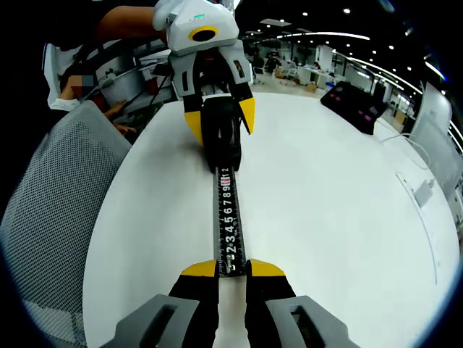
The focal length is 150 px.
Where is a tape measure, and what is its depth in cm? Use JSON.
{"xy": [230, 255], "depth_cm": 12.0}
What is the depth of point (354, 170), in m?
0.199
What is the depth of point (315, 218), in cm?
15.2
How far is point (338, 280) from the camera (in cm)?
10.3
